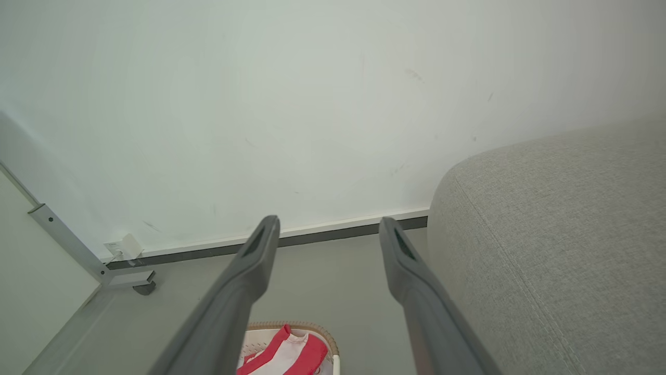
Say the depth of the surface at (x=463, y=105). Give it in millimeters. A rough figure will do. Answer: 570
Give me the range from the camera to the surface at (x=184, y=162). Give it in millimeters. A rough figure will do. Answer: 710
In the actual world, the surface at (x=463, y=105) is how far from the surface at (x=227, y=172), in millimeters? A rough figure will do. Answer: 630
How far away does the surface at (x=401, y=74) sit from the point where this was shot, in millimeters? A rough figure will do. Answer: 544
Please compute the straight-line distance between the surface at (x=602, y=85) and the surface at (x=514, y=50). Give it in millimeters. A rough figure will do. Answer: 227
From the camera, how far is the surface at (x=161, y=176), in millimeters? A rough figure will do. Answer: 743
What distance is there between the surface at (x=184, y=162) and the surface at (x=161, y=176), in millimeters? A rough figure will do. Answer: 104
